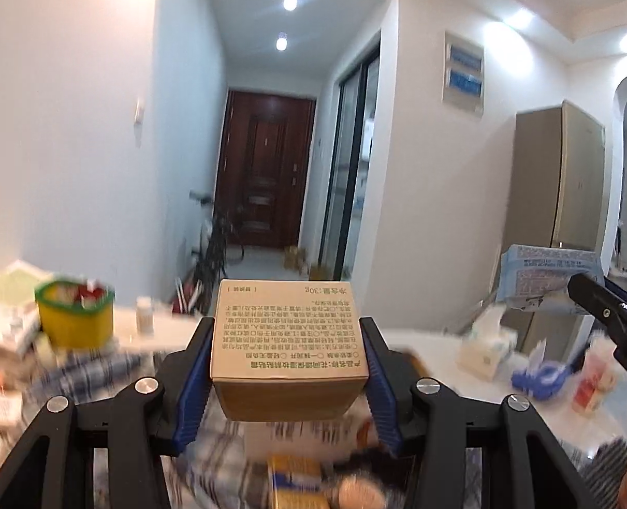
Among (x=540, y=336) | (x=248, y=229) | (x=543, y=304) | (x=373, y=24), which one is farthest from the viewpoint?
(x=248, y=229)

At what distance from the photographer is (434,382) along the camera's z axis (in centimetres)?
7.9

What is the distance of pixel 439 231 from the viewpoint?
1.79 meters

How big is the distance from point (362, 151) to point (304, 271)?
1.56 meters

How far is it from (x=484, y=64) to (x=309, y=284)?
87.69 inches

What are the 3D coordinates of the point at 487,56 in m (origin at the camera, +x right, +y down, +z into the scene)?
(1.190, -1.284, 1.574)

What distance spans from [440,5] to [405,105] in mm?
835

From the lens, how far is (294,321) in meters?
0.11

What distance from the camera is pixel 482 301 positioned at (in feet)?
6.27

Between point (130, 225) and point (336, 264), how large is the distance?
1.92m

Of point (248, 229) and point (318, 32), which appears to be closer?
point (318, 32)

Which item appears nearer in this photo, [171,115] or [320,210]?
[171,115]

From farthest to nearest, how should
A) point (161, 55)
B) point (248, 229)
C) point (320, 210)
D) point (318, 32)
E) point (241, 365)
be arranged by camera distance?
point (248, 229) → point (320, 210) → point (318, 32) → point (161, 55) → point (241, 365)

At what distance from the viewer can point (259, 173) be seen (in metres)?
4.09

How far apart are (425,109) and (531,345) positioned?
1.54m

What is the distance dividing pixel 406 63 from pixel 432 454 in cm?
192.2

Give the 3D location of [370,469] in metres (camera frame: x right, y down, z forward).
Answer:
(0.060, 0.212, 0.258)

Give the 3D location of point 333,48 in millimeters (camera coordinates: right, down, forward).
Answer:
(238, -2056, 2717)

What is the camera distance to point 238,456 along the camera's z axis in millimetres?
300

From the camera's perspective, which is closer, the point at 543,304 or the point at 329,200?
the point at 543,304

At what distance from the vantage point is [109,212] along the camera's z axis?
1.05m

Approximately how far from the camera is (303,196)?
13.993 feet

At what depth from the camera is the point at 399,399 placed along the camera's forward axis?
0.07 m
